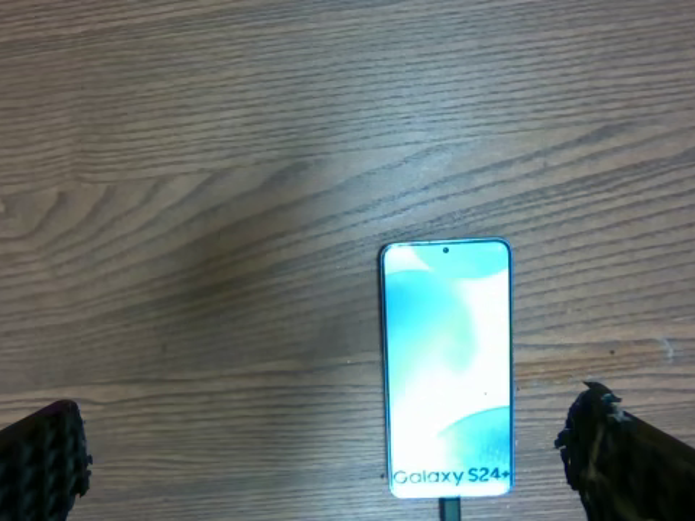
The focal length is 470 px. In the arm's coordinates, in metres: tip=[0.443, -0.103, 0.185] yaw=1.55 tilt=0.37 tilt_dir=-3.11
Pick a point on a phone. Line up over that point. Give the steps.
Phone: pixel (446, 277)
Spot straight below the gripper: (318, 292)
Offset right in the image ~ 0.074 m
Offset up in the image ~ 0.012 m
Image right, in the arm's axes = (cos(yaw), sin(yaw)) = (cos(1.55), sin(1.55)) = (0.021, 1.000)
Image up, in the arm's axes = (-sin(yaw), cos(yaw)) = (-1.000, 0.021)
Move = offset right * image right + offset up * image up = 0.074 * (0.021, 1.000) + 0.012 * (-1.000, 0.021) = (-0.010, 0.074) m
Target = tip + move = (0.443, -0.103) + (-0.010, 0.074) = (0.433, -0.029) m
Distance to move = sqrt((-0.010)**2 + 0.074**2) = 0.075 m
Lined up before moving (within 0.02 m)? 0.075 >= 0.02, so no
